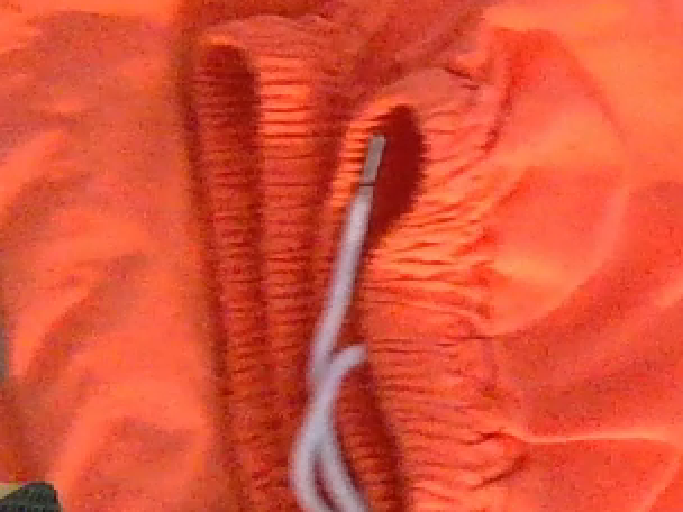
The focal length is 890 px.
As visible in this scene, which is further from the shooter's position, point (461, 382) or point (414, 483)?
point (461, 382)

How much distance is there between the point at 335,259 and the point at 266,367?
0.033m

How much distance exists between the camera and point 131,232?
21.6 cm

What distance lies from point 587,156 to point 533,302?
56mm

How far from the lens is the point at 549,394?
0.263 meters

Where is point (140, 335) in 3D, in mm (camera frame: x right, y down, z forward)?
(-45, 18, 213)

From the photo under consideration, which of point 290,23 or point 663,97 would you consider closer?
point 290,23

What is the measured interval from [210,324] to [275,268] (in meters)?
0.021

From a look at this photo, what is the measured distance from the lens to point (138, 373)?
21.1 cm

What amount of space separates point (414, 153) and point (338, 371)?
0.194 feet

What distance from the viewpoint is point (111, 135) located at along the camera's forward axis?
0.715 ft

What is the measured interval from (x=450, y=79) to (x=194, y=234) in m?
0.077

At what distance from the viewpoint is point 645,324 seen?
0.995ft

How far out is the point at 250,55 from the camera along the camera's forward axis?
226 millimetres

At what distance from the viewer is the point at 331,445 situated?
0.733 ft

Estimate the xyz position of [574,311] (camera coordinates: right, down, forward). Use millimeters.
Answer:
(76, 18, 282)

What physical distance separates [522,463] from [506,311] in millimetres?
44

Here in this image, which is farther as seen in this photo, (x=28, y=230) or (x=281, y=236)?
(x=281, y=236)

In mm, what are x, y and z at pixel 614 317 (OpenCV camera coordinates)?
(93, 21, 294)

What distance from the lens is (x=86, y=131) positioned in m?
0.213

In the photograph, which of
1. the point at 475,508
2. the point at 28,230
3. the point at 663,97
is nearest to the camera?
the point at 28,230

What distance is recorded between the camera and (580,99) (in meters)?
0.278

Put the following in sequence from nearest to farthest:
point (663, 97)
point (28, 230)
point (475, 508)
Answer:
point (28, 230) → point (475, 508) → point (663, 97)
